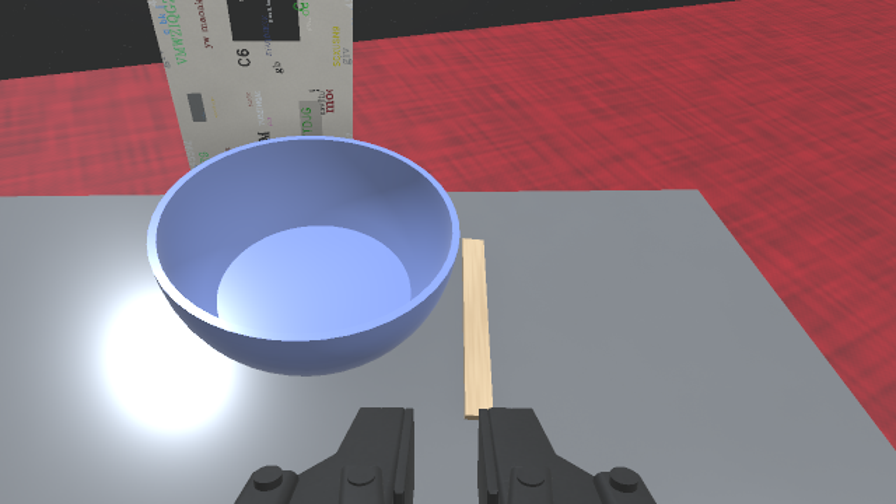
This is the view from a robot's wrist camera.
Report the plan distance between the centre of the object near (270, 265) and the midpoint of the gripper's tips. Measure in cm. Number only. 10.1
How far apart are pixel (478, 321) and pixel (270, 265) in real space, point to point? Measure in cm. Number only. 8.7
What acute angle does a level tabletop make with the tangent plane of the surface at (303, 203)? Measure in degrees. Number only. 61
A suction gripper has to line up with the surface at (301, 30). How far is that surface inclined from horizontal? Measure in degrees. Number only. 90
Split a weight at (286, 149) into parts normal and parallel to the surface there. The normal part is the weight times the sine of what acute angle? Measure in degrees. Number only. 3
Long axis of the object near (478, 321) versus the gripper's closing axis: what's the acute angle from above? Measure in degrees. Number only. 90
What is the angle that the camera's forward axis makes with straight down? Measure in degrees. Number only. 46
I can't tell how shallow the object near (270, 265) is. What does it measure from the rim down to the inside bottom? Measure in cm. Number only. 3.7
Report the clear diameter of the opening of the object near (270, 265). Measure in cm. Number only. 9.9
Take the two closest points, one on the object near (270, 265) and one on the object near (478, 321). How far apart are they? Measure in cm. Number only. 1.5
